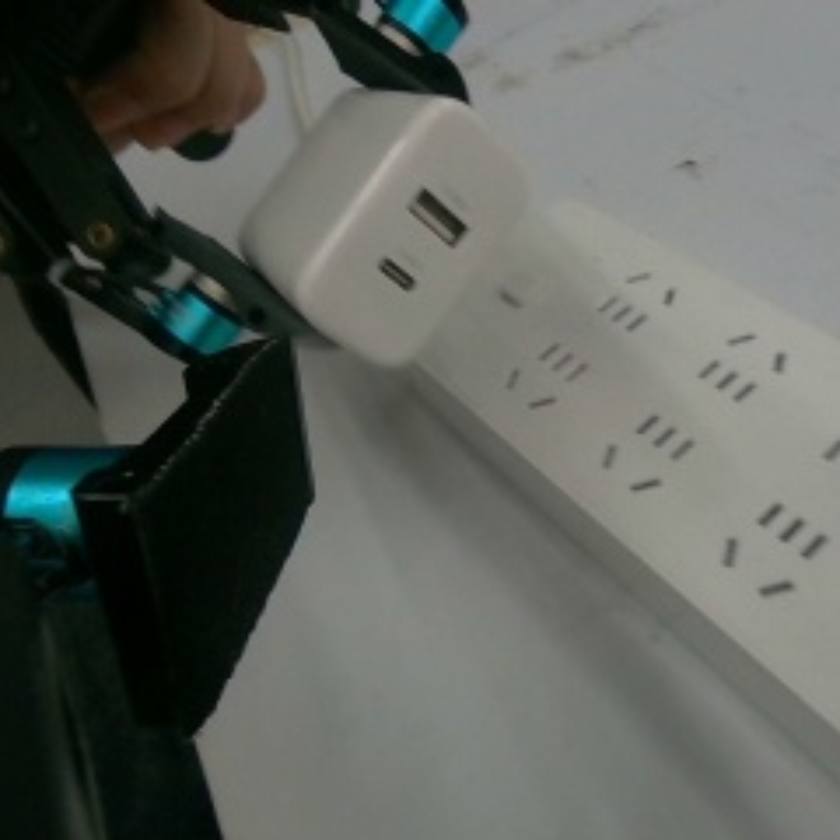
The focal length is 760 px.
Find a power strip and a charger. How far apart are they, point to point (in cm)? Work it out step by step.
Power strip: at (673, 411), depth ≈ 21.1 cm
Charger: at (386, 215), depth ≈ 13.9 cm
Gap across the image ≈ 7.5 cm
Depth gap = 21.1 - 13.9 = 7.2 cm
Total distance = √(gap across the image² + depth gap²) = √(7.5² + 7.2²) = 10.4 cm
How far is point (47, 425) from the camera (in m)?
1.445
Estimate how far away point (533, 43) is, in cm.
41.4
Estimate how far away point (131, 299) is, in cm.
15.7
